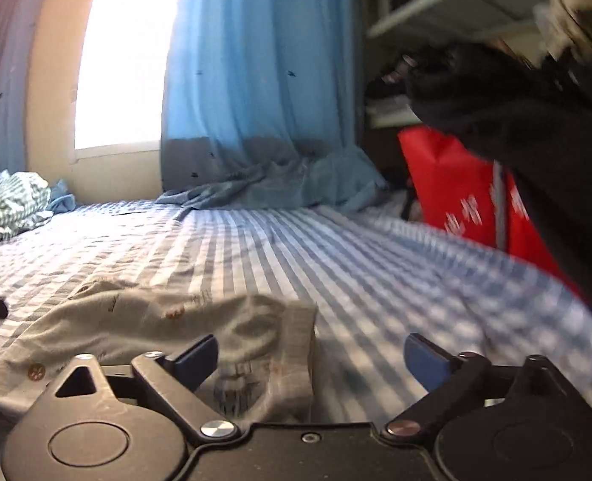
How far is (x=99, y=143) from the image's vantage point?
1315 millimetres

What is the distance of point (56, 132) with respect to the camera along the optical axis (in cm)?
118.3

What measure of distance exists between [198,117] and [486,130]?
1.327 metres

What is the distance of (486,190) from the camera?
17.90 inches

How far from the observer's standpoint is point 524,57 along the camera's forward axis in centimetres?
78.0

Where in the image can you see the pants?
(172, 329)

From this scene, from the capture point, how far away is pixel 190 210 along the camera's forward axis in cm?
104.8

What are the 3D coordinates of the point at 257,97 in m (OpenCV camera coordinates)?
(-0.186, -0.682, 1.403)

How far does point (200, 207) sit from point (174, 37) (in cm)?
90.6

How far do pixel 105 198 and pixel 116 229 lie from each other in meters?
0.732

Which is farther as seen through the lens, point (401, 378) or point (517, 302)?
point (517, 302)

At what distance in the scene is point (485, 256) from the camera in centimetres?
44.7

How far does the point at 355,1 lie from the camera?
4.109ft

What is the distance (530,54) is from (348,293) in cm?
127.5

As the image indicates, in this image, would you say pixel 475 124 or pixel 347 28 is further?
pixel 347 28

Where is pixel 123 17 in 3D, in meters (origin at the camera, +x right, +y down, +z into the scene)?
(-0.910, -1.177, 1.170)

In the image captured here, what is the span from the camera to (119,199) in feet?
4.421

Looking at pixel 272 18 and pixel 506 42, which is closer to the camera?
pixel 506 42
